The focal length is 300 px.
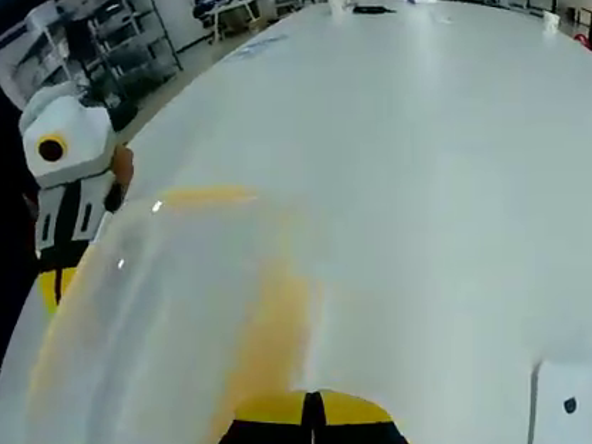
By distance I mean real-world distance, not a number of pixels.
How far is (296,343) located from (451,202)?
163 millimetres

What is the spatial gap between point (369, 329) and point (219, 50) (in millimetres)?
5279

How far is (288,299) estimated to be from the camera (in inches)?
7.88

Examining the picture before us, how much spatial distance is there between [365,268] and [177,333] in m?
0.147

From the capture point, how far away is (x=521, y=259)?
17.1 cm

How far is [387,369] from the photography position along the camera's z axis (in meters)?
0.151

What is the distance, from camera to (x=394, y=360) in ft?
0.504

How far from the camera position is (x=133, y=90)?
368.4 cm

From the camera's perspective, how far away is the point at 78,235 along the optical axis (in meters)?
0.188

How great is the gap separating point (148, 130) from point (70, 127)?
375 millimetres

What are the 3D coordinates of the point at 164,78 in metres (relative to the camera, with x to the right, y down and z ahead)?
(-2.080, -2.322, 4.074)

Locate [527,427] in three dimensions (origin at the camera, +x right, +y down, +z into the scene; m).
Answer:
(0.129, 0.110, 0.100)

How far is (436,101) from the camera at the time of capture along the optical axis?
335 mm

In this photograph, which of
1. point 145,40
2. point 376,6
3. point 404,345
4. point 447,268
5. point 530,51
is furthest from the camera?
point 145,40

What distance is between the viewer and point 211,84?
0.586 meters

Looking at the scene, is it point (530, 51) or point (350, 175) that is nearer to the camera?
point (350, 175)

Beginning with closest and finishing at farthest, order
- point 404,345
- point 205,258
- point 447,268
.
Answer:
point 404,345, point 447,268, point 205,258

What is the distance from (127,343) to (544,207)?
1.222 feet

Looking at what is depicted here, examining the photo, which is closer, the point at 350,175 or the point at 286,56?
the point at 350,175

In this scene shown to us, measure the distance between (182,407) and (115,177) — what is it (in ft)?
0.627

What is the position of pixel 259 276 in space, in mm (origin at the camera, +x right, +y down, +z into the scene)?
(-27, 40, 219)

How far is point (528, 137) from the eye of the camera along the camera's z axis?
25.8 cm

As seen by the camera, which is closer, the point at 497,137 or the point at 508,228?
the point at 508,228
